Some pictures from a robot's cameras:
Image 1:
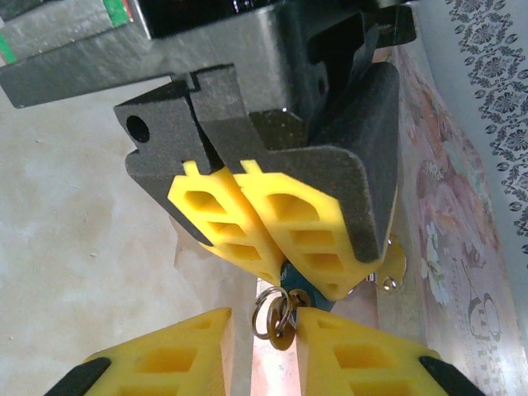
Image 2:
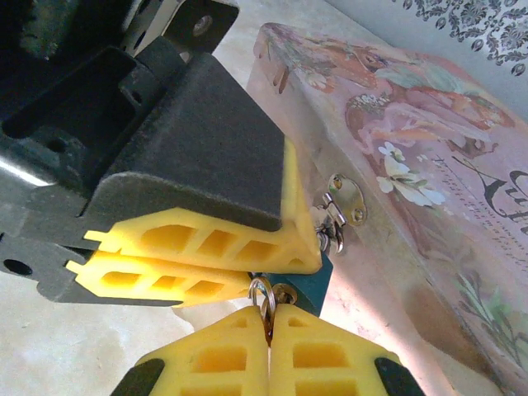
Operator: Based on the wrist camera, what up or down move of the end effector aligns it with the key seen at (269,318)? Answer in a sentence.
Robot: On the wrist cam picture, the key seen at (269,318) is away from where the fingers aim, vertically, by 0.009 m up.
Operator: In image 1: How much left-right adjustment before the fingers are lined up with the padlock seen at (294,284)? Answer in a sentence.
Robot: The side offset from the fingertips to the padlock seen at (294,284) works out to 0.009 m right.
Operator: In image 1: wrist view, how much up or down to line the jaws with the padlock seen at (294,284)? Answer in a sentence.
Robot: Aligning the fingers with the padlock seen at (294,284), as seen in the wrist camera, takes a vertical move of 0.008 m up.
